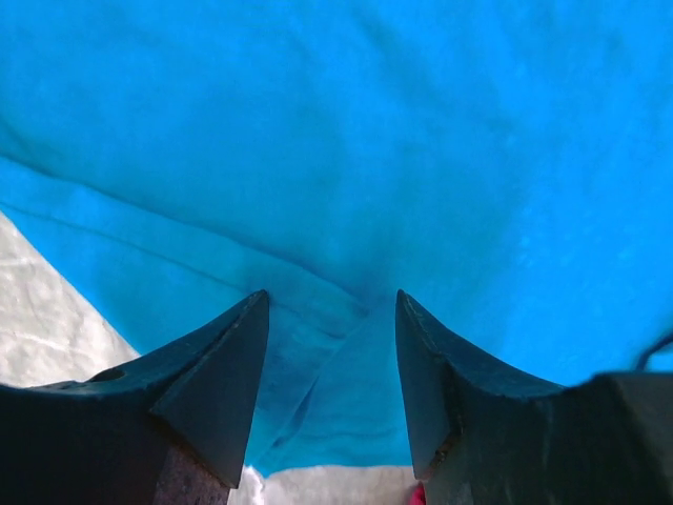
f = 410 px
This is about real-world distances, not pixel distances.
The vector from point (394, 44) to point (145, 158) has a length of 3.3 inches.
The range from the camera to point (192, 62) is 4.7 inches.
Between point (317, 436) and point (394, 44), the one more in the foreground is point (394, 44).
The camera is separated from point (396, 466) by 7.9 inches.
